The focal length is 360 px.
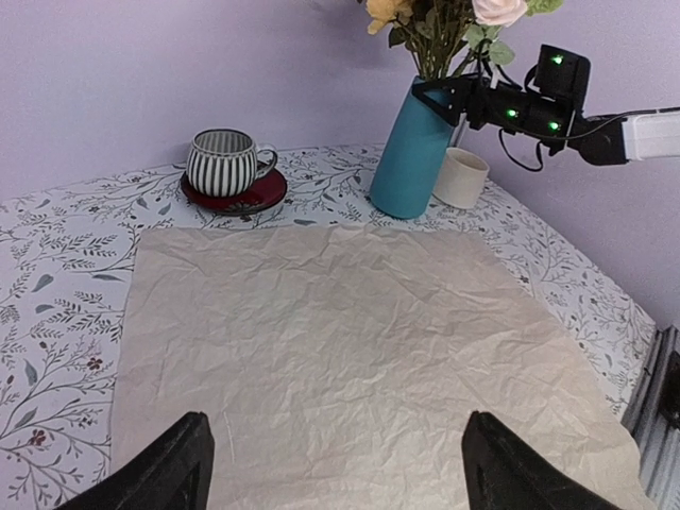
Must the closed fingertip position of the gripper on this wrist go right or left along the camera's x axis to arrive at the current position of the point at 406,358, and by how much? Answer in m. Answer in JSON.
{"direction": "right", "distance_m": 0.071}

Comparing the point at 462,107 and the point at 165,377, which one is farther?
the point at 462,107

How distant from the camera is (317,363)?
0.332m

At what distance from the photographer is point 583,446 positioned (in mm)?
286

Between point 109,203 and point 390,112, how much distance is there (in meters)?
0.590

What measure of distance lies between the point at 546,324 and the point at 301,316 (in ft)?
1.080

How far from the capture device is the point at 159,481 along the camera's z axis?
0.061 m

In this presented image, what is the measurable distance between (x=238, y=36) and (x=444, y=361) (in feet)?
1.723

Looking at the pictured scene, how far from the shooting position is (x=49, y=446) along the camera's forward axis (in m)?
0.198

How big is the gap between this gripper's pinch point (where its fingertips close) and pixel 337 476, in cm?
20.0

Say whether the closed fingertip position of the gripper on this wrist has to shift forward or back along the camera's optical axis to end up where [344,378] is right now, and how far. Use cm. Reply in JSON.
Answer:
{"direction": "forward", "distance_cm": 23.2}

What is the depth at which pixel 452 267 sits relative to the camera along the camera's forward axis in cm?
49.7

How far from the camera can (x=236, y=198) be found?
495mm

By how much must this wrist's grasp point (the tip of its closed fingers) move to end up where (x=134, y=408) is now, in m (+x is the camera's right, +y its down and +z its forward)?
(-0.169, 0.080, 0.157)

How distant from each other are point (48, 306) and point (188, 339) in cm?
16.5

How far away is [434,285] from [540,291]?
8.00 inches

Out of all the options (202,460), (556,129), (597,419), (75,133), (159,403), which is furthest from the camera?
(75,133)

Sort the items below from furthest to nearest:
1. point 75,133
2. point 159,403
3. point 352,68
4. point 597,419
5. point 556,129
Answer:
point 352,68, point 75,133, point 556,129, point 597,419, point 159,403

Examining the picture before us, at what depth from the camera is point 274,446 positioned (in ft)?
0.855

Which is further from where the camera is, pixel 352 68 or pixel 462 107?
pixel 352 68

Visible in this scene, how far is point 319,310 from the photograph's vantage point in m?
0.385

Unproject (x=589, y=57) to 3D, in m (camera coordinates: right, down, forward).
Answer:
(0.542, -0.414, 0.571)

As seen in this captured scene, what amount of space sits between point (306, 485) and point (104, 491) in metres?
0.232

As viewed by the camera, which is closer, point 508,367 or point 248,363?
point 248,363

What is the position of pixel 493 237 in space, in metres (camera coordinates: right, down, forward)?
(0.278, -0.023, 0.602)

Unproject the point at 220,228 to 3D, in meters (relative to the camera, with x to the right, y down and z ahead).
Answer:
(-0.150, -0.028, 0.451)

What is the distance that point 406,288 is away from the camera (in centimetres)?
44.1
